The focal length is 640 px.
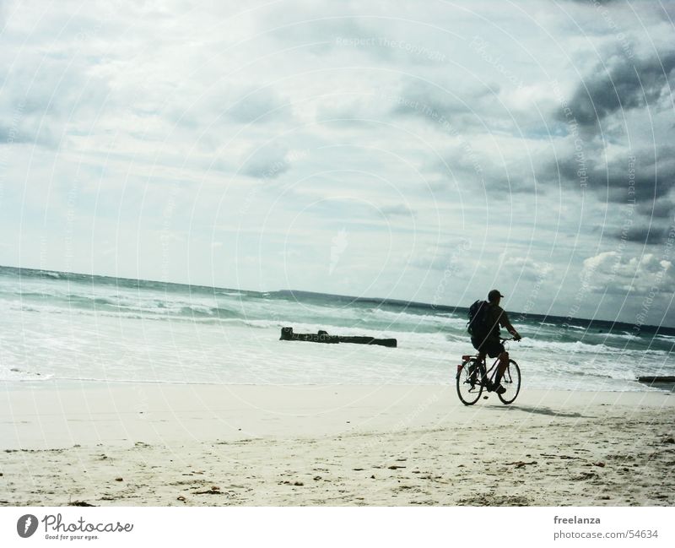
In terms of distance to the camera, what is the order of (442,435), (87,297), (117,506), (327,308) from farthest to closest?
(327,308)
(87,297)
(442,435)
(117,506)

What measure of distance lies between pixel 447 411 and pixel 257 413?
3557mm

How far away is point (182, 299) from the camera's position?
38.7 meters

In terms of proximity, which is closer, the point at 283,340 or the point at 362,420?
the point at 362,420

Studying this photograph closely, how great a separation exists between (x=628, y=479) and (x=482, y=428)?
9.78 ft

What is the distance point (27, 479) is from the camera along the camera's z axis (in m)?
6.11

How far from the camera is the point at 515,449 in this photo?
8250 millimetres

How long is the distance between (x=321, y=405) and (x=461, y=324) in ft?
97.1

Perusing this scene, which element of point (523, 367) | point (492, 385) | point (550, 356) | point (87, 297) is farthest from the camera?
point (87, 297)

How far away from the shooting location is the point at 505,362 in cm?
1216

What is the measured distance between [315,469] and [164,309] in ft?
89.6

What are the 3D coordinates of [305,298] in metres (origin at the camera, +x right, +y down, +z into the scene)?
(-2.68, 2.02, 52.81)

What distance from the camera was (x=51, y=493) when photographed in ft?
19.1

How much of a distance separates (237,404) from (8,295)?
76.9ft

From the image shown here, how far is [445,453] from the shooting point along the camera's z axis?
7977 mm

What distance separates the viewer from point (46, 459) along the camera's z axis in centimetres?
681

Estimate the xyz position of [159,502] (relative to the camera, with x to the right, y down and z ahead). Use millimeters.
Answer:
(-1632, 2091, 5859)

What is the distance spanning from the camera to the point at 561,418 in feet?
37.4

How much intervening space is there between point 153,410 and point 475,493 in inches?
219

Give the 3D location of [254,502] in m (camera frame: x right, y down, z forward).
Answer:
(-0.77, 2.13, 5.96)

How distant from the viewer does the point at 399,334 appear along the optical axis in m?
32.2

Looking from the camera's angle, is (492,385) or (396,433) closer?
(396,433)

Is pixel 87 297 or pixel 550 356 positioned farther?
pixel 87 297
